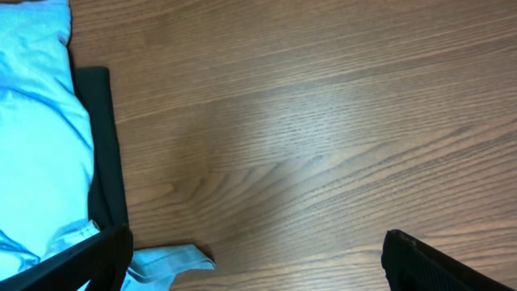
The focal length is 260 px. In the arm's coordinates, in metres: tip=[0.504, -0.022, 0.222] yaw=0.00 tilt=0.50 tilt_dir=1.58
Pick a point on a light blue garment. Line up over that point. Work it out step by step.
Light blue garment: pixel (45, 132)
Going straight down, the gripper lands at: (259, 181)
Error right in the image ≈ -0.250 m
Error up in the image ≈ 0.056 m
Image right, in the arm's axes = (cos(yaw), sin(yaw)) = (cos(0.00), sin(0.00)) = (1.000, 0.000)
Image up, in the arm's axes = (-sin(yaw), cos(yaw)) = (0.000, 1.000)
Move = error right × image right + error up × image up = -0.250 × (1.000, 0.000) + 0.056 × (0.000, 1.000) = (-0.250, 0.056) m
Target = tip + move = (0.504, -0.022) + (-0.250, 0.056) = (0.254, 0.034) m
Distance to move = √((-0.250)² + 0.056²) = 0.256 m
Lined up before the move (within 0.02 m)? 0.256 ≥ 0.02, so no
